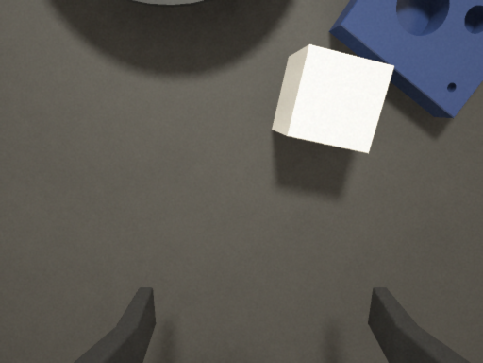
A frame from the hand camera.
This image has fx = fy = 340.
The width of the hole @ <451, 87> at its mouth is 0.5 centimetres.
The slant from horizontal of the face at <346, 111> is 0°.
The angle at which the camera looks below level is 76°.
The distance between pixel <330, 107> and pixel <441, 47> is 7.0 centimetres.
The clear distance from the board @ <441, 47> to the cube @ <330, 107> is 0.7 centimetres.
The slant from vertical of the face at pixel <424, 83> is 89°.
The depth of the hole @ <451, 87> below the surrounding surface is 0.3 centimetres.
